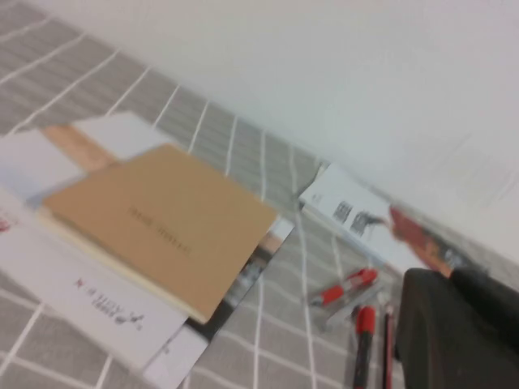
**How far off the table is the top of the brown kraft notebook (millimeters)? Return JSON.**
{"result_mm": 16}

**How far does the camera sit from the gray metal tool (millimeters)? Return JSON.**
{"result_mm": 442}

